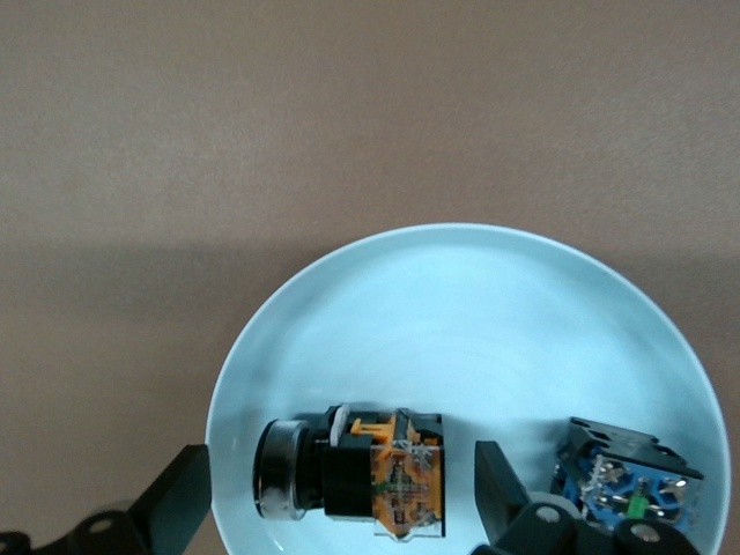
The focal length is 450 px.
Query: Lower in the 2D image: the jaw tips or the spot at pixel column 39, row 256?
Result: In the 2D image, the jaw tips appear lower than the spot at pixel column 39, row 256.
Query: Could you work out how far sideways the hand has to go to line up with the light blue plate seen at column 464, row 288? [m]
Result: Something like 0.044m to the right.
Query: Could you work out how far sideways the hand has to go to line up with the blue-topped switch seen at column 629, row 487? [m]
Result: Something like 0.093m to the right.
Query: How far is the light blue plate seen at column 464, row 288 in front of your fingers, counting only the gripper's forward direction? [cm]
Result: That'd be 0.6cm.
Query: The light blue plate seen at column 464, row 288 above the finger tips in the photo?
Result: Yes.
